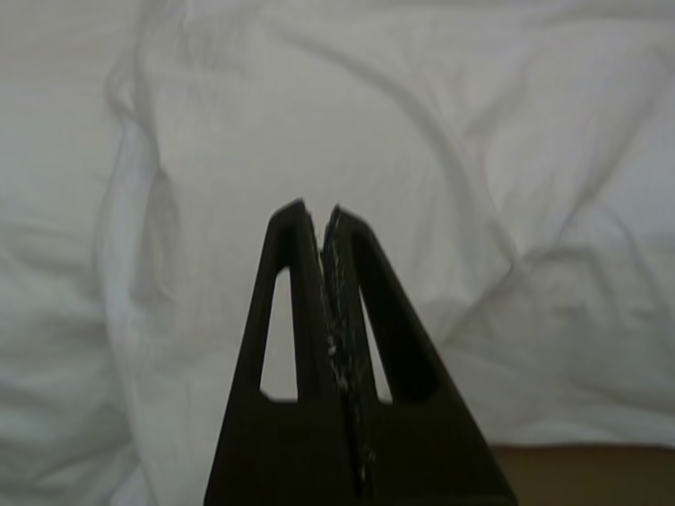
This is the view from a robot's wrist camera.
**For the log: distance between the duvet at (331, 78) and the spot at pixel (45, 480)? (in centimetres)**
36.9

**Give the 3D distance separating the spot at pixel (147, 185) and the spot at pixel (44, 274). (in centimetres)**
10.1

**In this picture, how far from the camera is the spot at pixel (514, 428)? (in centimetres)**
53.6

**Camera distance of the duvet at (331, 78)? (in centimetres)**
39.2

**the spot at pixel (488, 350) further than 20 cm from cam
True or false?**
true

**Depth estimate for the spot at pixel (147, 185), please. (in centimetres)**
38.8

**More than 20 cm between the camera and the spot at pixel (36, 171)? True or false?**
true

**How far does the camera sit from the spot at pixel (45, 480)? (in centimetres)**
42.5

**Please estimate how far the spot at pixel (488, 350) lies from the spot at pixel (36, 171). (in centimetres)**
37.6

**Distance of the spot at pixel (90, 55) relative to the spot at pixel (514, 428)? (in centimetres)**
52.5

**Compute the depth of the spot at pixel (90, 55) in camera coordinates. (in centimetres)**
53.3

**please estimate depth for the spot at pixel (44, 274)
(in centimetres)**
39.7

